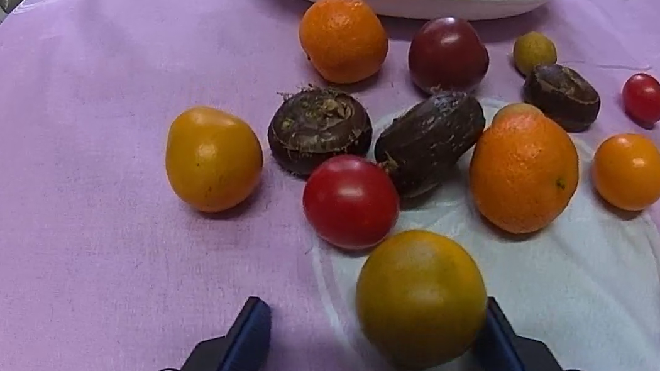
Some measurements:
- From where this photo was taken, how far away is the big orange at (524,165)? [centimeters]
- It's 11.9 centimeters away.
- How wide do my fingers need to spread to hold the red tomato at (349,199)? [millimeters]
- Looks like 32 millimeters.
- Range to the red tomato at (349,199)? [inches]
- Around 4.8 inches.
